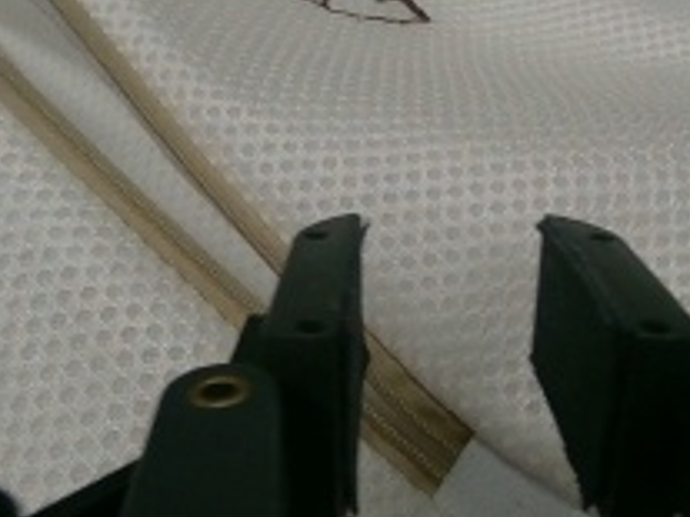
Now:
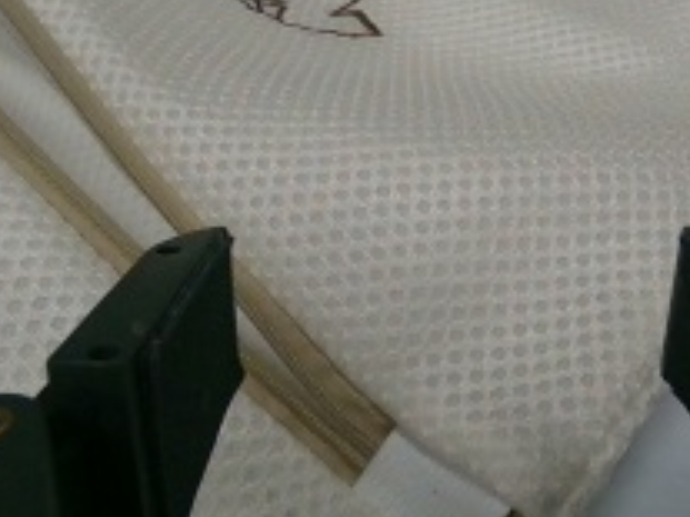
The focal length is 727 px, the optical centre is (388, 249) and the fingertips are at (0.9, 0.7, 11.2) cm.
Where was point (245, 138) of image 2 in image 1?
[309, 136]
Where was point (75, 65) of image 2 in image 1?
[129, 61]
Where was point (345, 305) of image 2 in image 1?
[419, 310]
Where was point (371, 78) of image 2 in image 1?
[427, 68]
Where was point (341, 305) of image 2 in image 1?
[415, 310]
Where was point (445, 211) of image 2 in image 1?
[519, 212]
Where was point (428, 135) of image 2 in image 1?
[497, 131]
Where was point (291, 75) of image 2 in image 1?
[347, 67]
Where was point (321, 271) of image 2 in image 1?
[393, 276]
